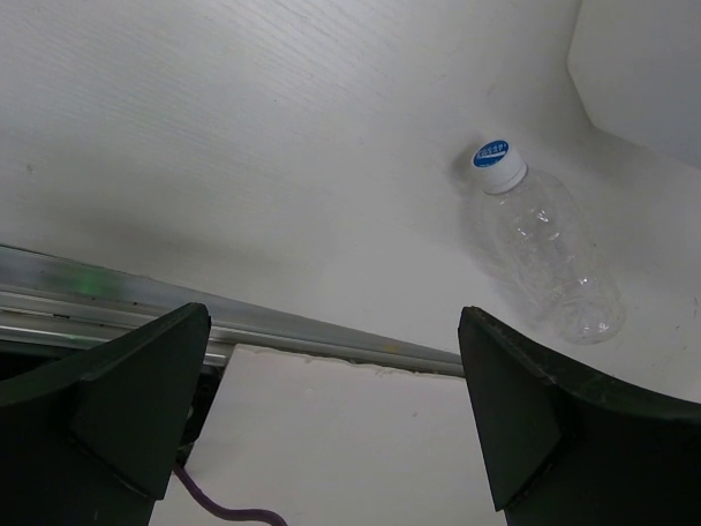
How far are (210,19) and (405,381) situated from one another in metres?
0.31

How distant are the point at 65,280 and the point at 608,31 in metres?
0.38

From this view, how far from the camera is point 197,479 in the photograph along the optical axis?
369 mm

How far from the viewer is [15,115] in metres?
0.22

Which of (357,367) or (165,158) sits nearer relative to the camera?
(165,158)

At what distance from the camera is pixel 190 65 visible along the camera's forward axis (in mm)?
239

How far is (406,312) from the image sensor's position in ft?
1.23

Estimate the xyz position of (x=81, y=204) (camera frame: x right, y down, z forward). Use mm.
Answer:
(-150, -33, 249)

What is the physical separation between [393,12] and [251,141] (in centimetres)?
11.2

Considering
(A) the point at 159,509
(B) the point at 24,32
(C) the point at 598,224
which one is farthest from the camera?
(C) the point at 598,224

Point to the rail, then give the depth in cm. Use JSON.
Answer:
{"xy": [277, 323], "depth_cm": 33.3}

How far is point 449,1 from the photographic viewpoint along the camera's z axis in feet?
0.89

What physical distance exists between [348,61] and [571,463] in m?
0.25

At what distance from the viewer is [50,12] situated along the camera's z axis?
0.21 m

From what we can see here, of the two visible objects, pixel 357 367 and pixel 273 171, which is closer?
pixel 273 171

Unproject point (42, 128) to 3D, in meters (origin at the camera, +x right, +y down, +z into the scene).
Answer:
(-0.157, -0.068, 0.227)

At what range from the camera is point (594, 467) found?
68 mm

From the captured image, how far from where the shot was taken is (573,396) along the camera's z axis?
0.08 m
